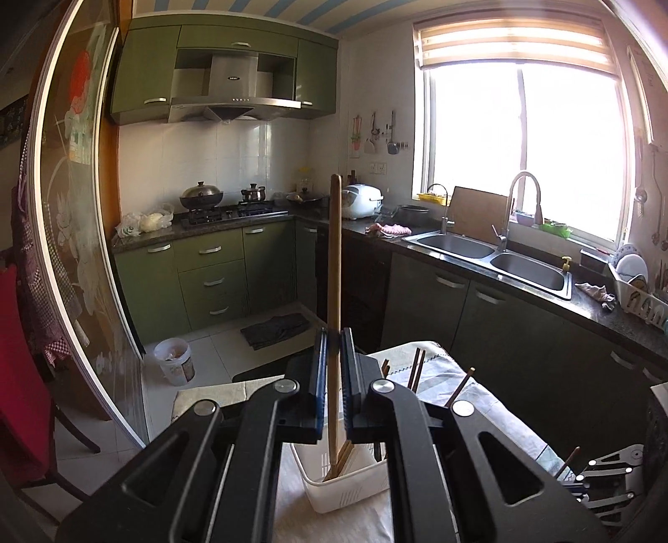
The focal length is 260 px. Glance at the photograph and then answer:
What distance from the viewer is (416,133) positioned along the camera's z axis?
4.808ft

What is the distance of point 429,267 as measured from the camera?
1006mm

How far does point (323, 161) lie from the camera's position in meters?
2.139

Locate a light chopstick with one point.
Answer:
[334,317]

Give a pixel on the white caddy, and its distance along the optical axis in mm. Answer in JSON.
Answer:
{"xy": [346, 484], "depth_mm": 182}

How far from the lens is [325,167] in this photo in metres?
2.129

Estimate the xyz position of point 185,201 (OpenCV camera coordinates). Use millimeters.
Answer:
(-990, -485, 1489)

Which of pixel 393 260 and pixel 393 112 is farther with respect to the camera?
pixel 393 112

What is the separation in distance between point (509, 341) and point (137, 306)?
6.393 ft

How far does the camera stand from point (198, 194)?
1474 mm

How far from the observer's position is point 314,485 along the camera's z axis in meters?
0.162

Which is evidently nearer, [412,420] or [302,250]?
[412,420]

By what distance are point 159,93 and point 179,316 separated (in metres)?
1.492

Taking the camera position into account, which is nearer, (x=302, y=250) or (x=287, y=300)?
(x=302, y=250)

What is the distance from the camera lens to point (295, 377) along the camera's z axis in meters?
0.088

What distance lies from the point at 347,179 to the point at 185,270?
1366mm

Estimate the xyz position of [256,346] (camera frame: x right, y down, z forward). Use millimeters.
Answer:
(-503, 486, 1627)

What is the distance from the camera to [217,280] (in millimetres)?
1590

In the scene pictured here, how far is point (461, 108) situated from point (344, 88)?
1.011 m
